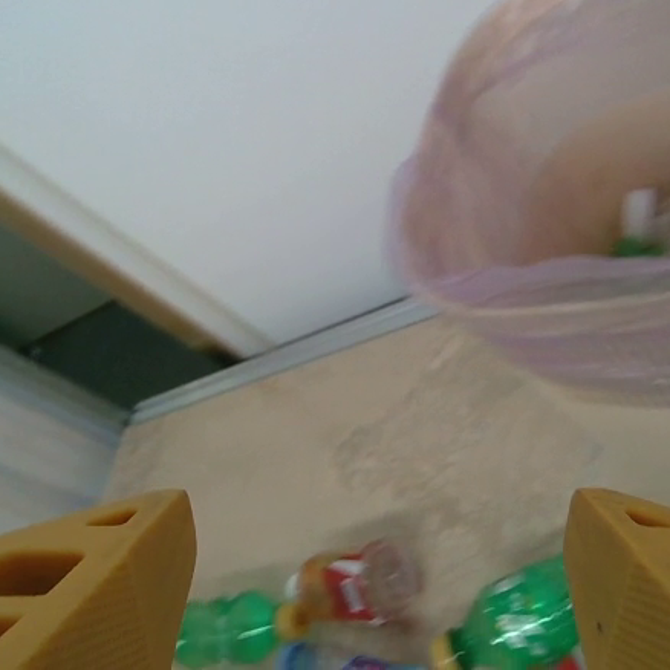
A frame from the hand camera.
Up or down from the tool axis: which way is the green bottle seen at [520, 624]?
down
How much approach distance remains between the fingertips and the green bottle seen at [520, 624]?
approximately 18.8 centimeters
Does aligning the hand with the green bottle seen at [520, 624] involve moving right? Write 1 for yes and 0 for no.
1
